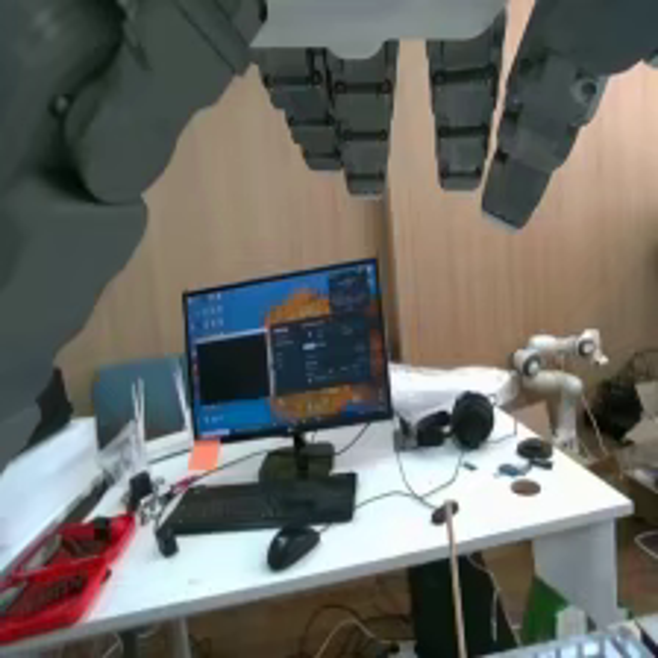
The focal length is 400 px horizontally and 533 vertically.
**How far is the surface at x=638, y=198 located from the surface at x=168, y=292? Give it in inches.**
126.7 inches.

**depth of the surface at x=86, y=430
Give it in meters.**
1.257 meters.

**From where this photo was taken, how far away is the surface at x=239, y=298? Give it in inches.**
43.2 inches.

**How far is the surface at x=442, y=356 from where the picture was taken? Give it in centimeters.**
263.6 centimeters.

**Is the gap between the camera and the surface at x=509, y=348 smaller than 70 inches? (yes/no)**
No.

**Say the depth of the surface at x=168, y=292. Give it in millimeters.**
2706 millimeters.

